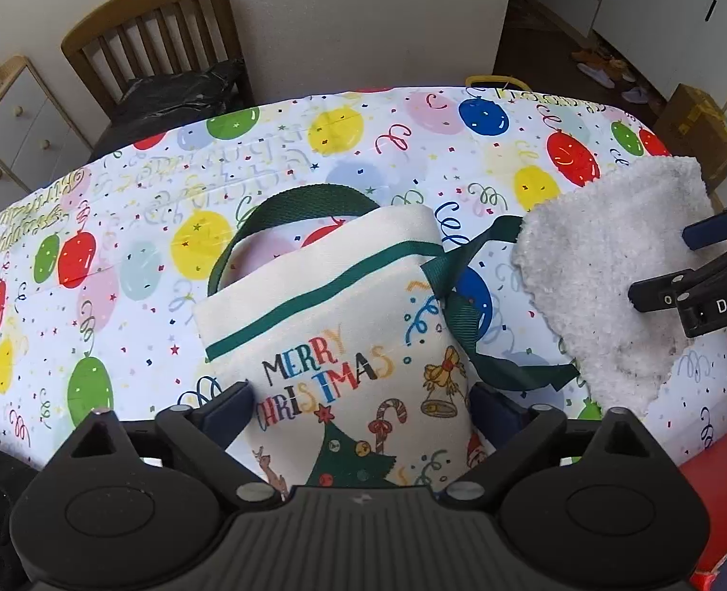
> what is distance of pixel [119, 447] to the camera
A. 7 millimetres B. 15 millimetres C. 31 millimetres D. 64 millimetres
D
> What distance is pixel [187, 484] from the camera at?
A. 139 millimetres B. 219 millimetres C. 56 millimetres D. 88 millimetres
C
> Is pixel [165, 122] nearer the camera than pixel [542, 170], or is it the reverse?
A. pixel [542, 170] B. pixel [165, 122]
A
> If you measured from the camera, would pixel [435, 293] or pixel [605, 103] be closer?
A. pixel [605, 103] B. pixel [435, 293]
B
> Checking: how far is pixel [222, 485] from my camera right now?
A. 61 millimetres B. 108 millimetres C. 193 millimetres
A
> What is the direct line distance between pixel [542, 170] and pixel [119, 447]?
A. 259 millimetres B. 138 millimetres
A
